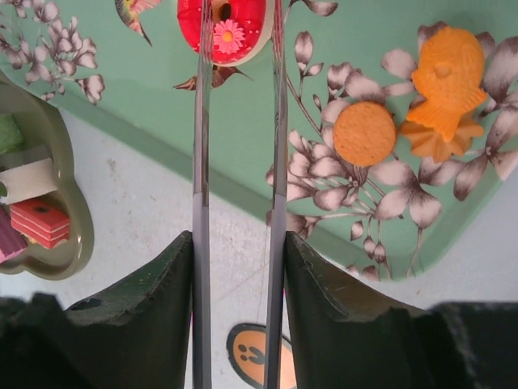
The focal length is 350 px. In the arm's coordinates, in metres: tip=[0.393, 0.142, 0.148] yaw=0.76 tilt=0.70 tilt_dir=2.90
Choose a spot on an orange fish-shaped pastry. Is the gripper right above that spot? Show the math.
Orange fish-shaped pastry: at (447, 74)
Going straight down, the gripper lands at: (313, 168)
Offset right in the picture ≈ 0.079 m
Offset up in the picture ≈ 0.066 m
Picture right, in the arm's axes = (cos(yaw), sin(yaw)) = (cos(0.76), sin(0.76)) = (0.725, 0.689)
Picture up, in the arm's axes = (-sin(yaw), cos(yaw)) = (-0.689, 0.725)
Move = offset right * picture right + offset up * picture up = 0.079 * (0.725, 0.689) + 0.066 * (-0.689, 0.725) = (0.012, 0.102) m
New position = tip + move = (0.393, 0.142) + (0.012, 0.102) = (0.405, 0.244) m
Distance to move = sqrt(0.012^2 + 0.102^2) = 0.103 m
Lined up (within 0.02 m)? 0.103 >= 0.02, so no
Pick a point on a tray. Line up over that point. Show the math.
Tray: at (107, 76)
Going straight down, the gripper lands at: (313, 168)
Offset right in the picture ≈ -0.191 m
Offset up in the picture ≈ 0.071 m
Picture right, in the arm's axes = (cos(yaw), sin(yaw)) = (cos(0.76), sin(0.76)) = (0.725, 0.689)
Picture up, in the arm's axes = (-sin(yaw), cos(yaw)) = (-0.689, 0.725)
Move = offset right * picture right + offset up * picture up = -0.191 * (0.725, 0.689) + 0.071 * (-0.689, 0.725) = (-0.187, -0.080) m
New position = tip + move = (0.393, 0.142) + (-0.187, -0.080) = (0.206, 0.062) m
Distance to move = sqrt((-0.187)^2 + (-0.080)^2) = 0.203 m
Lined up to begin with (within 0.02 m)? 0.203 >= 0.02, so no
